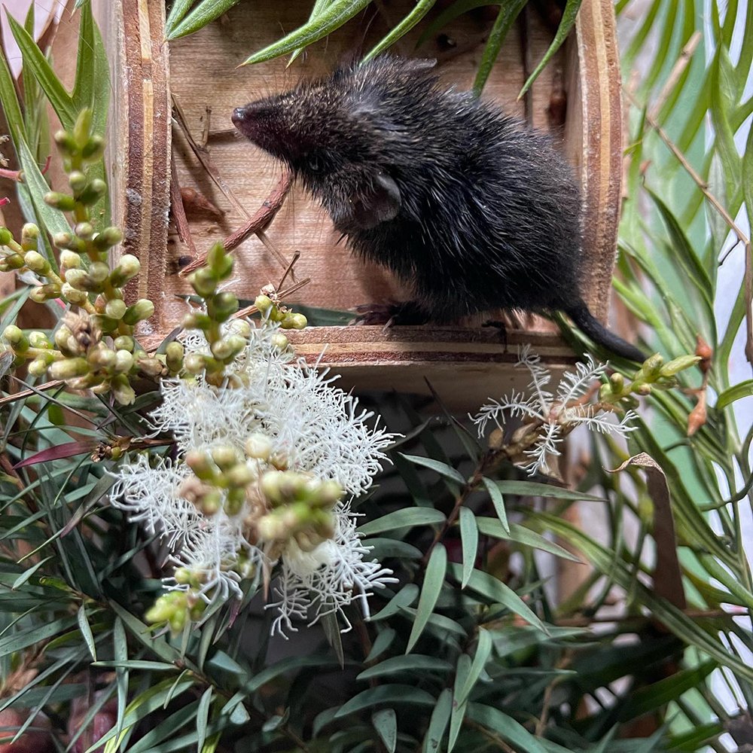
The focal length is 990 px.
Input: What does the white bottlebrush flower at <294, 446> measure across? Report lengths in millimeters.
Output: 56 millimeters
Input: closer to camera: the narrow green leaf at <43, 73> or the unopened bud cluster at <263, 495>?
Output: The unopened bud cluster
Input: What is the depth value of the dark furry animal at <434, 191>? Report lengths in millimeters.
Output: 258 millimeters
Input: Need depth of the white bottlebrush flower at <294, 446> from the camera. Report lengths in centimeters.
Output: 20 centimeters
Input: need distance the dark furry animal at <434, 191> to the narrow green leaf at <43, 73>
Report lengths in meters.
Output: 0.10 meters
